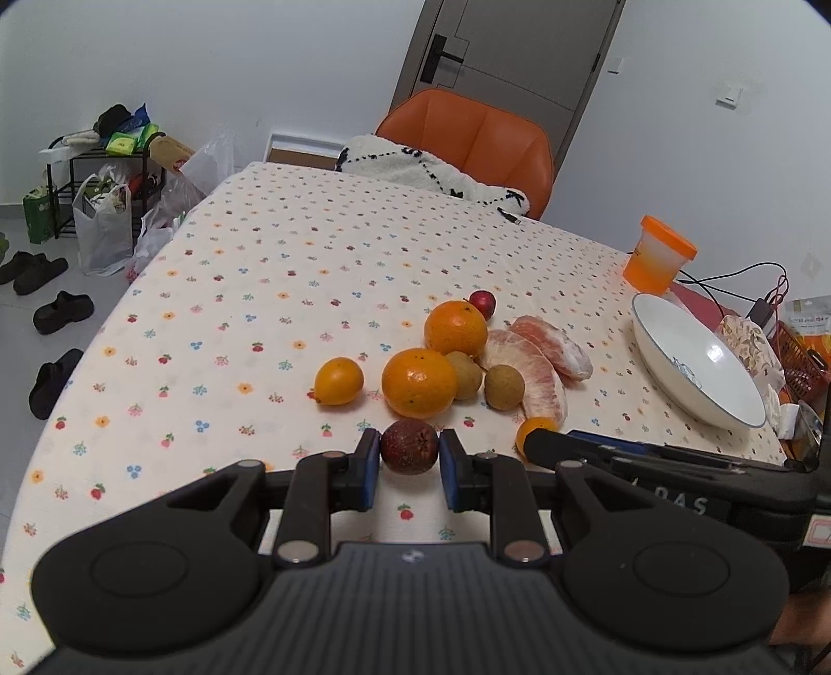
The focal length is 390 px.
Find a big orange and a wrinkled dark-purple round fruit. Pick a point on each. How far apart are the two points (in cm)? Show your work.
Big orange: at (418, 383), depth ≈ 19.1 cm
Wrinkled dark-purple round fruit: at (410, 446), depth ≈ 14.4 cm
Offset in the image plane ≈ 2.0 cm
Depth offset = 19.1 - 14.4 = 4.7 cm
Straight-line distance = √(offset in the image plane² + depth offset²) = √(2.0² + 4.7²) = 5.1 cm
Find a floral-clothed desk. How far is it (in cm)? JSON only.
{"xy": [270, 290], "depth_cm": 25.7}
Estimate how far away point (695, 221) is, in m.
0.95
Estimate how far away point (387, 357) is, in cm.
24.0
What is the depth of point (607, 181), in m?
1.37
